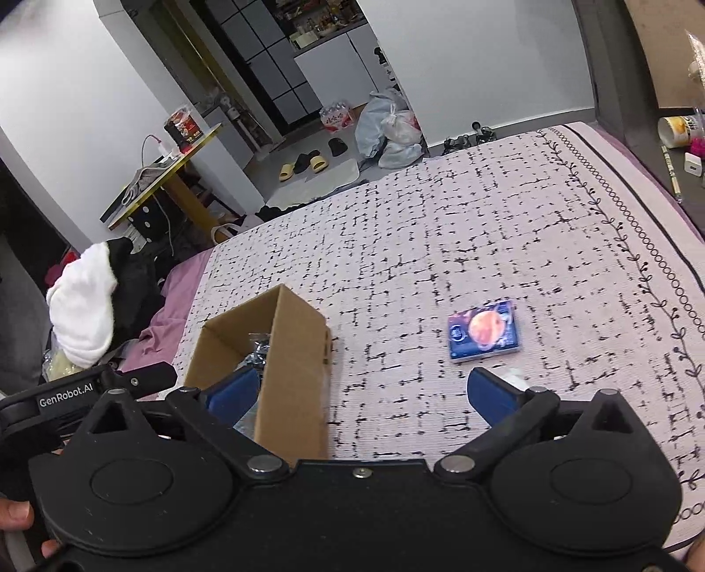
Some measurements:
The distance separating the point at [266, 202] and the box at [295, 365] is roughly 1.963 m.
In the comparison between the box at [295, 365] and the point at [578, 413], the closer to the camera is the point at [578, 413].
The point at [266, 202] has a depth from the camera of 2.066 m.
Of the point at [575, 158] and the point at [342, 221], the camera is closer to the point at [575, 158].
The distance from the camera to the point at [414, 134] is 1.458 m.
